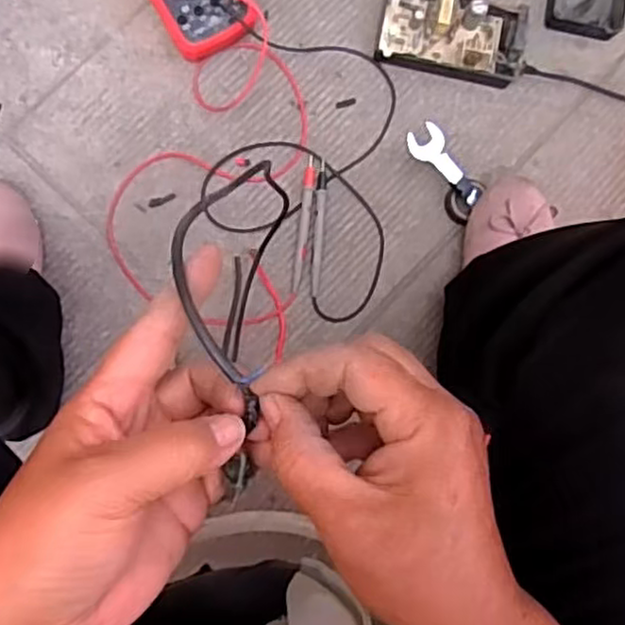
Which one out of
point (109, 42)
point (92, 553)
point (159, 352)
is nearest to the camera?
point (92, 553)

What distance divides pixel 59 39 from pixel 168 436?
23.82 inches

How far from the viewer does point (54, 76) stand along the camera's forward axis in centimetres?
71.5

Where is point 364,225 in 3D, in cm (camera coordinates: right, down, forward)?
(5.4, -9.1, 72.9)

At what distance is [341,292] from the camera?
72.0 cm

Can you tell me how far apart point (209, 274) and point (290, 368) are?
2.19 inches

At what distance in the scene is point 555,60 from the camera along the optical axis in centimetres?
75.6

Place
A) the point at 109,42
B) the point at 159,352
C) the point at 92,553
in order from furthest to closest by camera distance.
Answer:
1. the point at 109,42
2. the point at 159,352
3. the point at 92,553

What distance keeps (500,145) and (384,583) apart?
590 millimetres

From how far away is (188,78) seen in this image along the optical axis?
0.726m

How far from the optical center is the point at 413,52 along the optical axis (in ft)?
2.402

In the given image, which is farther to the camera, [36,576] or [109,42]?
[109,42]

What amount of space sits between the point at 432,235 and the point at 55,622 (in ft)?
1.851

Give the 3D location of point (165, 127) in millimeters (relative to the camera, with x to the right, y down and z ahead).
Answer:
(-151, -190, 722)

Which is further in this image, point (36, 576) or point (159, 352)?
point (159, 352)

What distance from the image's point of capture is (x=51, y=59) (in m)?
0.717

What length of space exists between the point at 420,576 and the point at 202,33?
1.964ft

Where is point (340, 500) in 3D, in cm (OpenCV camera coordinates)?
(1.0, 6.8, 25.7)

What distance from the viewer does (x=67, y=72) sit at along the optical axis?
2.351 feet

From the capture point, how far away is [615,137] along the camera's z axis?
76.0cm

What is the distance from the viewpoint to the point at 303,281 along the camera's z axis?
718mm

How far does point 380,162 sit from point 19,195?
362mm
